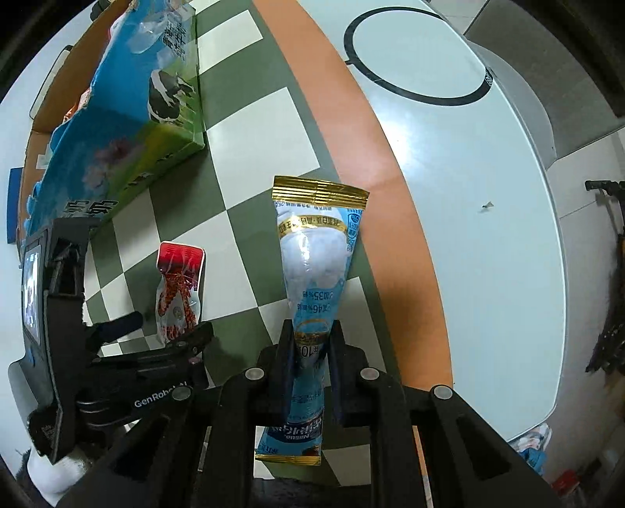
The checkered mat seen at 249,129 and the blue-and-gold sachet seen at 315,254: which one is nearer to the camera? The blue-and-gold sachet.
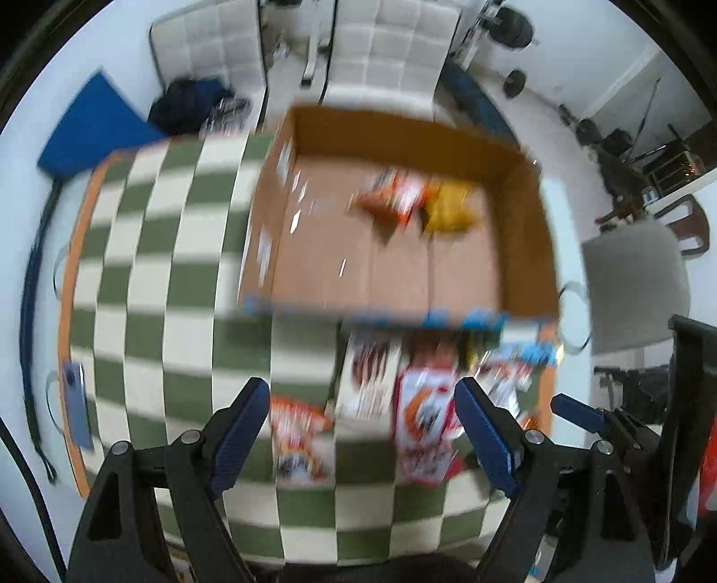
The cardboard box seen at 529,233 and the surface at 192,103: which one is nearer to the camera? The cardboard box seen at 529,233.
